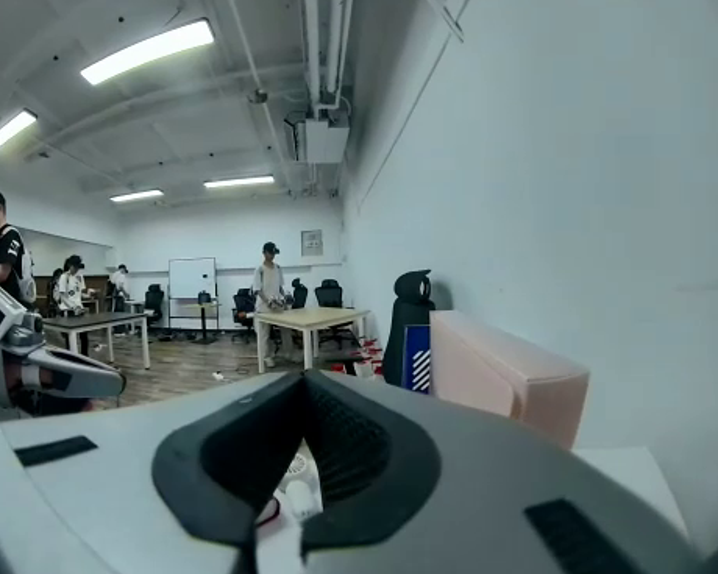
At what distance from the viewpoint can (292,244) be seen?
5082 millimetres

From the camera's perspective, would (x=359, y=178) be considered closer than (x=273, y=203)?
Yes

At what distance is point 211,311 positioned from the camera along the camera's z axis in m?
4.786

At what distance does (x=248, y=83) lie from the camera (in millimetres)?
1938

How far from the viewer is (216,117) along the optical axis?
7.747 ft

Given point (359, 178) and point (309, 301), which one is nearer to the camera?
point (359, 178)

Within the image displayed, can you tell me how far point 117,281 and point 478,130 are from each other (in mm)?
6885

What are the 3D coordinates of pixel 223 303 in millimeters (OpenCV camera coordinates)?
(-3095, 459, 4913)

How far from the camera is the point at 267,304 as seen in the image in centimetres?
299.5

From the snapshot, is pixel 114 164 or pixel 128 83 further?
pixel 114 164

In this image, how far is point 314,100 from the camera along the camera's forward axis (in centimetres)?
183.6

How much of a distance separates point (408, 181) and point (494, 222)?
88.8cm

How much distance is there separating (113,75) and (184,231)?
4437mm

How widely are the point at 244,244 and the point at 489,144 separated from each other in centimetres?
516.1

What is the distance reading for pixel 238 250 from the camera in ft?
15.920

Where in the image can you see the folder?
(512,379)

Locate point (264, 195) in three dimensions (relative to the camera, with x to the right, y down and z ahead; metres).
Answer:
(-2.127, -2.096, 4.835)

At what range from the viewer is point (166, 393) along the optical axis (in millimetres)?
2013
